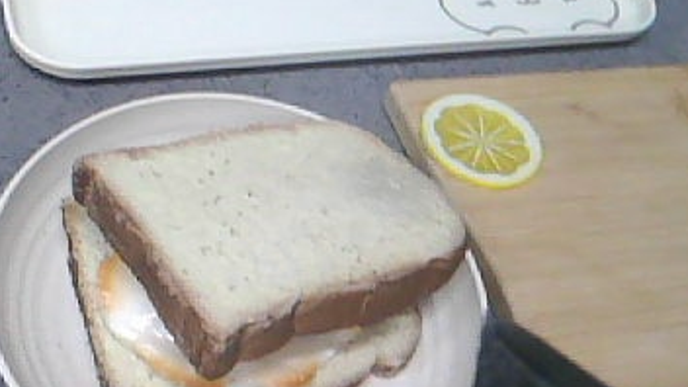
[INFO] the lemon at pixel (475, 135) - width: 6.1 cm
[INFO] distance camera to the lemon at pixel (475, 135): 46.5 cm
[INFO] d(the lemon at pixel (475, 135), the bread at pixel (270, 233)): 15.8 cm
